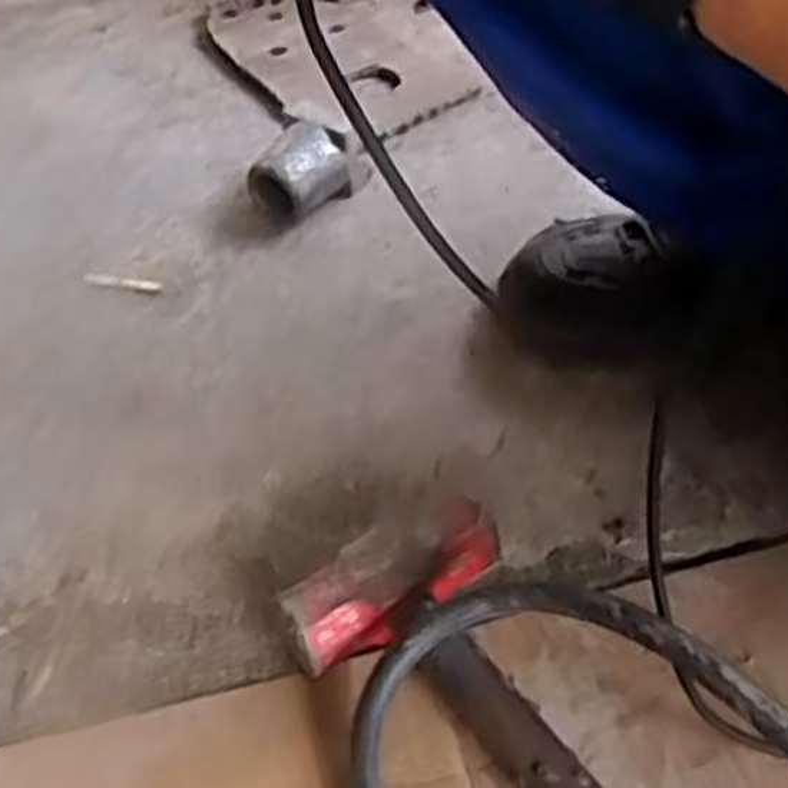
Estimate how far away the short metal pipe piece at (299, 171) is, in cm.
69.9
